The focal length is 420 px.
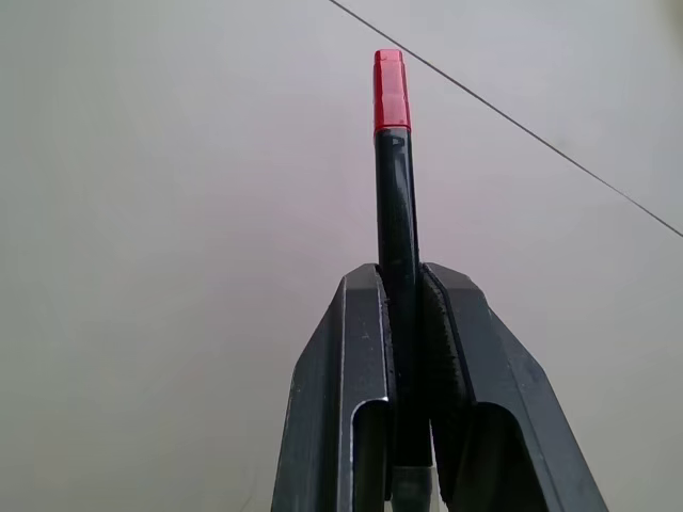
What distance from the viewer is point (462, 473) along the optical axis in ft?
0.206

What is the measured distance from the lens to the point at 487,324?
6.8 centimetres

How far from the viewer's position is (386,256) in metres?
0.089

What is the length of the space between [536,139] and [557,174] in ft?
0.073

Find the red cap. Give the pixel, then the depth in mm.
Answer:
[392, 90], 106 mm

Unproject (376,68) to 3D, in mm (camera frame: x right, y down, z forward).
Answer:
(11, -50, 111)

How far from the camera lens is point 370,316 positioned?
0.069 m

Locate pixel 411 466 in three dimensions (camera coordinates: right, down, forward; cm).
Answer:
(1.4, 3.8, 7.5)

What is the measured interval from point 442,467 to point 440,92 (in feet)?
0.630

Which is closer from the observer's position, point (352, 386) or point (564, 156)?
point (352, 386)

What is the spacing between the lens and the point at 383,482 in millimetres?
61

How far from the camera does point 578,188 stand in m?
0.226

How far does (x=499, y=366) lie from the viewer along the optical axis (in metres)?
0.063

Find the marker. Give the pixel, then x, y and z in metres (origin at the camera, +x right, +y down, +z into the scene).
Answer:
[394,213], at (0.013, -0.009, 0.092)

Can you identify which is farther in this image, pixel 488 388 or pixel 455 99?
pixel 455 99

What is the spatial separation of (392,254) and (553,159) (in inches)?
7.17

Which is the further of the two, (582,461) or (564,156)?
(564,156)

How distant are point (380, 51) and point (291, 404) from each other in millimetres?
95

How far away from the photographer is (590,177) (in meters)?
0.231
